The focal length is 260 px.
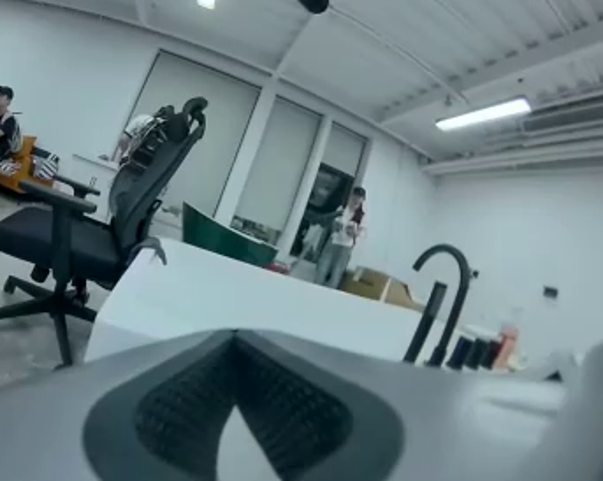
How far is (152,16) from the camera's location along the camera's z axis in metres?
2.170

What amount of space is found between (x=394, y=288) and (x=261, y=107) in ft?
8.942

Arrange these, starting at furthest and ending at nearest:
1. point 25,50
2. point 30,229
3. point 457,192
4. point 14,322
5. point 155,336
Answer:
point 457,192, point 25,50, point 14,322, point 30,229, point 155,336

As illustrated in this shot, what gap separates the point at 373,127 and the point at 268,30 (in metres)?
2.161

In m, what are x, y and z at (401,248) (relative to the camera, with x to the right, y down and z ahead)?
(1.614, 0.147, 4.386)

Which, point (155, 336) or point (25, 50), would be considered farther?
point (25, 50)

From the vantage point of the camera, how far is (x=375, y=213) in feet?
13.374

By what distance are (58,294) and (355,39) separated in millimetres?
3174

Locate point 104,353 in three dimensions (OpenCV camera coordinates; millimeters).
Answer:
(-242, 160, 272)

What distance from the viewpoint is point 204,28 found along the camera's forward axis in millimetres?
2480

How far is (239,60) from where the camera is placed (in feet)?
9.160

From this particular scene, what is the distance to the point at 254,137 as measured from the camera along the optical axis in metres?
3.229

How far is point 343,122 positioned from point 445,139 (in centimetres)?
156.2

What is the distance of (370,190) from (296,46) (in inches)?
89.86

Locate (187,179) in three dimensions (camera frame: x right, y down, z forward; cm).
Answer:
(-142.4, -75.7, 304.7)

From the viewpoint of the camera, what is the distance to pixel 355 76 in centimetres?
298.4

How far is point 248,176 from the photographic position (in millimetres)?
3352

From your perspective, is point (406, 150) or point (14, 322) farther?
point (406, 150)

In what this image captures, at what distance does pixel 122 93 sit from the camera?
7.960 feet

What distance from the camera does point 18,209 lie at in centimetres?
155.2

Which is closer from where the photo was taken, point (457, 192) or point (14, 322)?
point (14, 322)

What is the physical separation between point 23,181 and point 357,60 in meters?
3.247

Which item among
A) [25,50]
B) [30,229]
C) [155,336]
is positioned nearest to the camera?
[155,336]
